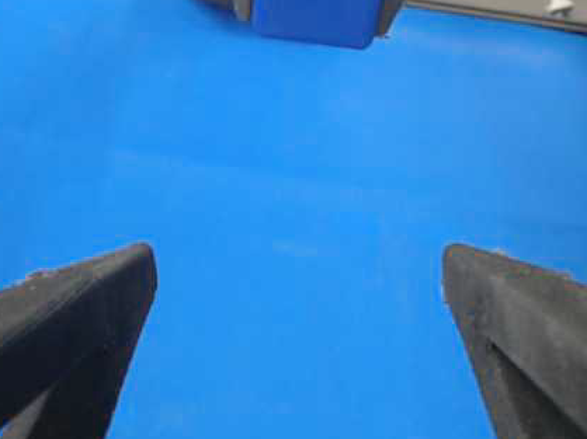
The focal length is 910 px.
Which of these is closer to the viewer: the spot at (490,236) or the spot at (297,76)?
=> It's the spot at (490,236).
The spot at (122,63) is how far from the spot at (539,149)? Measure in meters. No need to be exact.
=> They're about 0.30 m apart.
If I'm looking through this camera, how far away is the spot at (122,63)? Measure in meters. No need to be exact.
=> Maybe 0.64 m.
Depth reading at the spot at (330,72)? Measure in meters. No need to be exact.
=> Roughly 0.67 m from the viewpoint.
